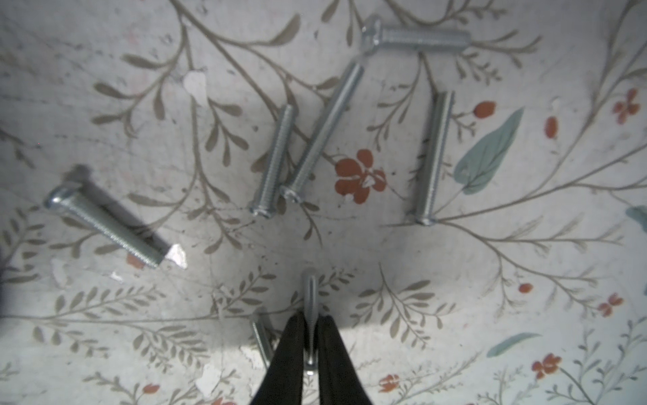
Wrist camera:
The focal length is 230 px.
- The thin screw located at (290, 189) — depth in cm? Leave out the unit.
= 7
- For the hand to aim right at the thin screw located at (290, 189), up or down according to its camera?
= up
